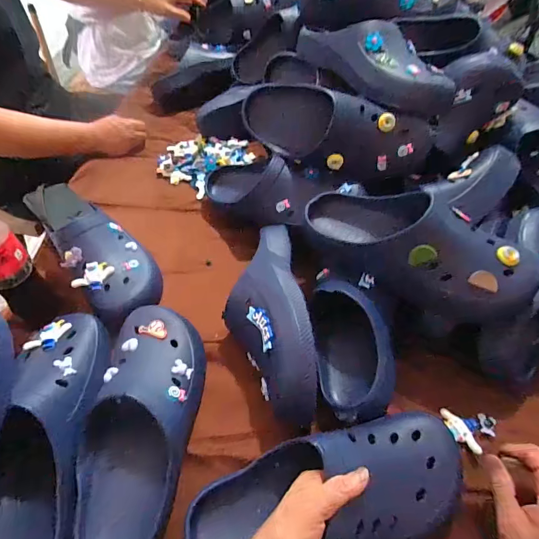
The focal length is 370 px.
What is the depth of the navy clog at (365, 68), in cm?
58.3
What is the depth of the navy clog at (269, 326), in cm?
47.6
